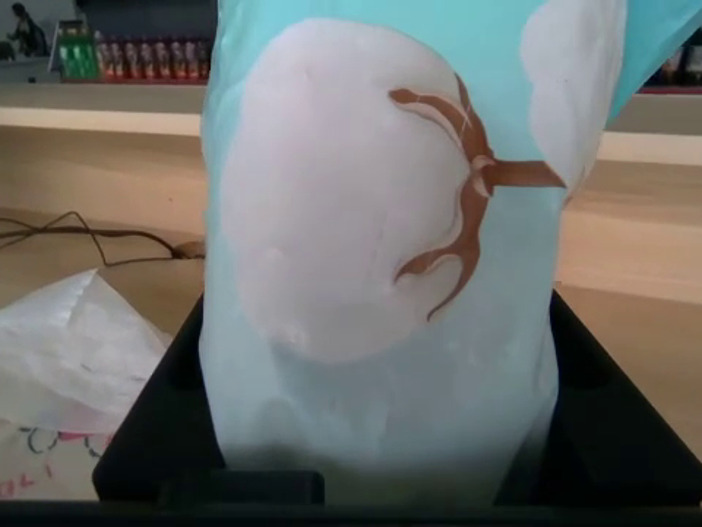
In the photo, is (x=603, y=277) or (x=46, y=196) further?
(x=46, y=196)

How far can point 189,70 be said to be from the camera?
1915 mm

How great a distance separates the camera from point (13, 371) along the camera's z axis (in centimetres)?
32.0

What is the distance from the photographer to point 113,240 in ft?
1.90

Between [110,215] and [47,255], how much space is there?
0.10 metres

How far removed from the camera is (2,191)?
2.269 ft

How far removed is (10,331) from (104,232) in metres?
0.31

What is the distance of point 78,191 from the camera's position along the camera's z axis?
0.64 metres

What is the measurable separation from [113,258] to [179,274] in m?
0.10

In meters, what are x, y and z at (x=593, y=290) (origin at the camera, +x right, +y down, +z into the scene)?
(0.238, 0.027, 0.479)

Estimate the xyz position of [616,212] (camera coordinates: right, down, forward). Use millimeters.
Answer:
(237, -45, 437)

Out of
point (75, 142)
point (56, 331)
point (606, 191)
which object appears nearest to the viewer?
point (56, 331)

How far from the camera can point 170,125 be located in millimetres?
453

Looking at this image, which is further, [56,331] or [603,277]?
[603,277]

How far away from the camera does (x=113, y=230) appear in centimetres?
60.6

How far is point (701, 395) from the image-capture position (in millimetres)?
356

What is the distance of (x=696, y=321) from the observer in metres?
0.43

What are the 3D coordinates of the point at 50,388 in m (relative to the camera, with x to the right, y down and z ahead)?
(-0.202, 0.084, 0.318)

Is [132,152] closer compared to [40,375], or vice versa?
[40,375]

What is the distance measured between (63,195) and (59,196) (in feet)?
0.04

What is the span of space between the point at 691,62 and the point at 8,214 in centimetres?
176.7

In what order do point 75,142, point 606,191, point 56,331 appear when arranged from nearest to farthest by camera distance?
point 56,331, point 606,191, point 75,142

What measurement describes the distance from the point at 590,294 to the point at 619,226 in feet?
0.24
